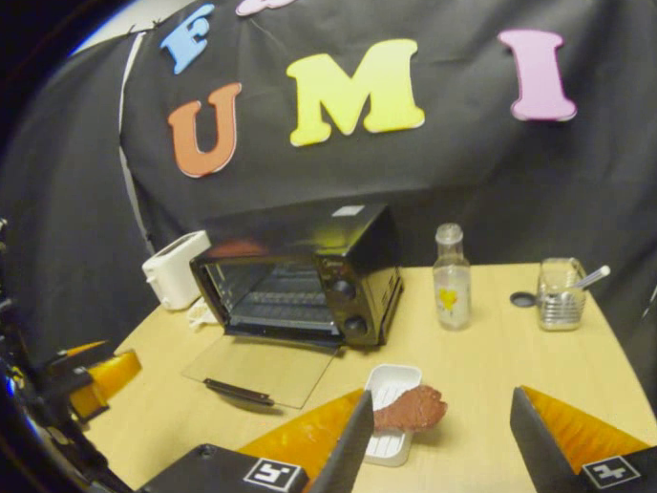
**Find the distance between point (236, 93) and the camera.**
~77.5 centimeters

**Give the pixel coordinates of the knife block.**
I can't answer that: there isn't a knife block in the photo.

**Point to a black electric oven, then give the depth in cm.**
(305, 278), 64.9 centimeters

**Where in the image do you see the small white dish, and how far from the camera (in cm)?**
(388, 446), 27.5 centimeters

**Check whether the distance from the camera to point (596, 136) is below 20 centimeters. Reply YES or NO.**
NO

